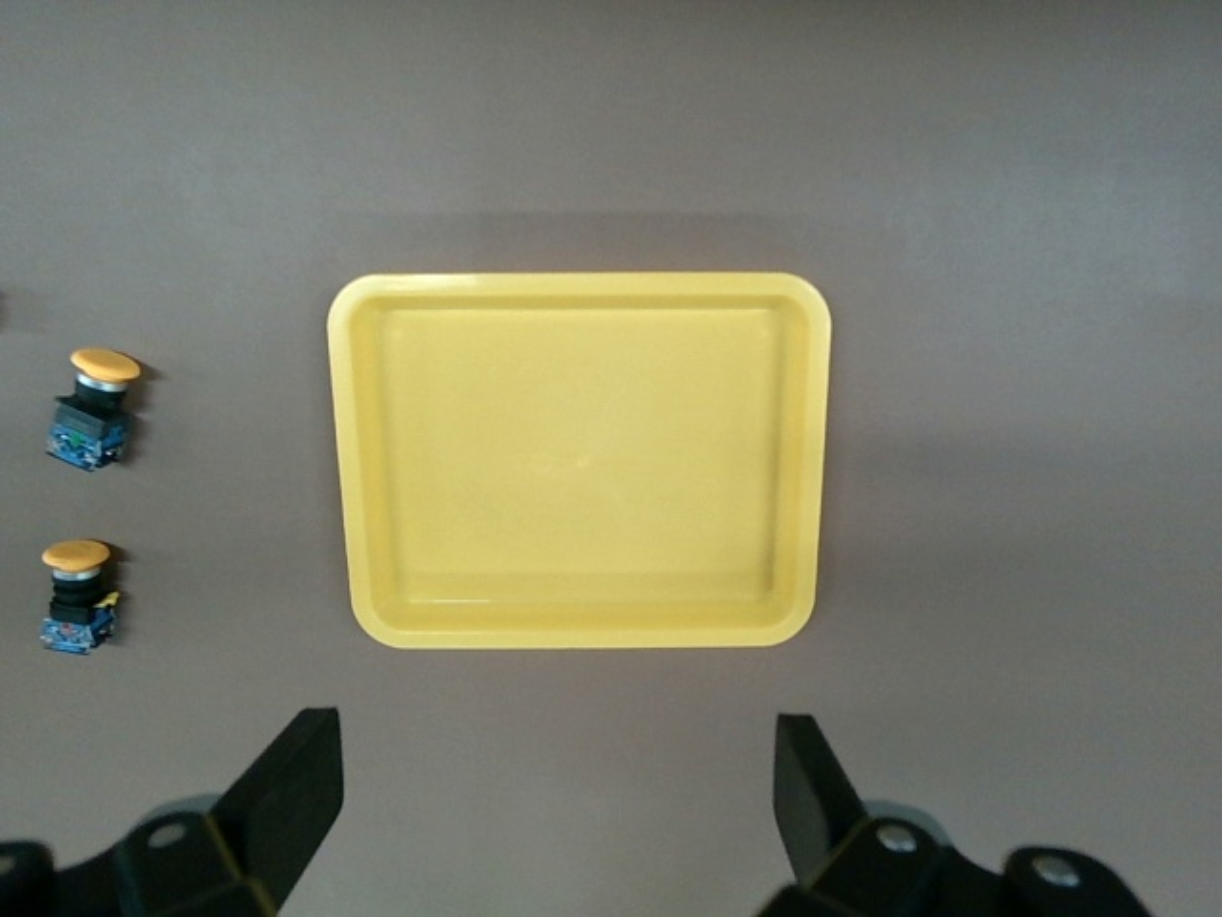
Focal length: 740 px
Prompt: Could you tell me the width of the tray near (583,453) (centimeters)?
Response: 33.1 centimeters.

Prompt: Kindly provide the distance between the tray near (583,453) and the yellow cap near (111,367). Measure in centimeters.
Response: 32.4 centimeters.

